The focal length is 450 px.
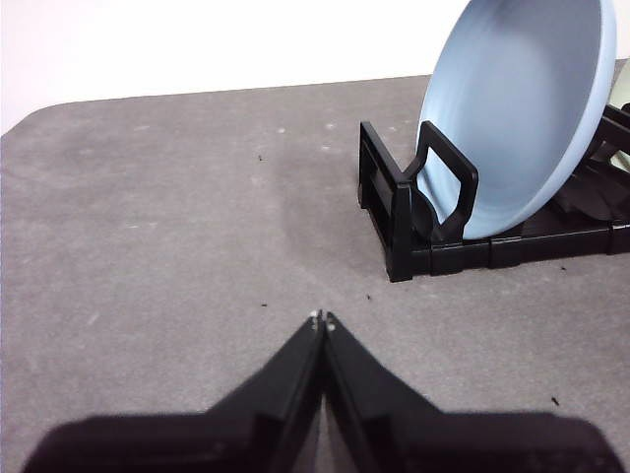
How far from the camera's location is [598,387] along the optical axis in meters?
0.24

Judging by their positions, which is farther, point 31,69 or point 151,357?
point 31,69

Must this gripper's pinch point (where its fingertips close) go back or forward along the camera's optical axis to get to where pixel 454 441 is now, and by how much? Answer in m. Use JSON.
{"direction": "back", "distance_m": 0.080}

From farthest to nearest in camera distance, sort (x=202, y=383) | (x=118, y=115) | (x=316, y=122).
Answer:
(x=118, y=115)
(x=316, y=122)
(x=202, y=383)

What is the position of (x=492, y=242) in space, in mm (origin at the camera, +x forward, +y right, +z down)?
(318, 121, 4)

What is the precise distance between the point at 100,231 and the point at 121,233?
2.0 centimetres

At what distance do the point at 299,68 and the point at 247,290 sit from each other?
507mm

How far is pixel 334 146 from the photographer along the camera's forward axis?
1.703 ft

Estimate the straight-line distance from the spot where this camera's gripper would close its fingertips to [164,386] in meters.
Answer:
0.16

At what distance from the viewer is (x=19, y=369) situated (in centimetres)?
26.7

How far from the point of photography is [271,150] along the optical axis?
51.4 cm

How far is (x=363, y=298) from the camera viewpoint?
307mm

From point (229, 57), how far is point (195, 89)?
0.07 meters

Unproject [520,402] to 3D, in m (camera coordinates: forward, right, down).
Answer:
(0.236, 0.104, 0.087)

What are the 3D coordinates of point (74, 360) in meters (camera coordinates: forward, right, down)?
(0.271, -0.150, 0.074)

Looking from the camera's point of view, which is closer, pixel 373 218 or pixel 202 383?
pixel 202 383

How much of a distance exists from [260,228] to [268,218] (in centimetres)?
1.7

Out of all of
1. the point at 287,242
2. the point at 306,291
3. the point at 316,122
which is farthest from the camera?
the point at 316,122

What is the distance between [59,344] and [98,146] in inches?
13.01

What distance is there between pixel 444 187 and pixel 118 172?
0.34 metres

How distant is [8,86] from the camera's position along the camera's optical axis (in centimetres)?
66.6

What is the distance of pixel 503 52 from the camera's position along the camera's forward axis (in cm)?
34.4

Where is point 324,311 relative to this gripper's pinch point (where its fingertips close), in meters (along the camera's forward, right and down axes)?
(0.164, 0.001, 0.023)

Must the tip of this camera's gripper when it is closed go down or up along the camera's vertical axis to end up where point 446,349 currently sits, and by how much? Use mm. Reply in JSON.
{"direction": "down", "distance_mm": 40}

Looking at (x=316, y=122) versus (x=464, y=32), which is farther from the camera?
(x=316, y=122)

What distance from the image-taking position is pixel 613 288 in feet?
1.00

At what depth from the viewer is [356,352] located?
0.338ft
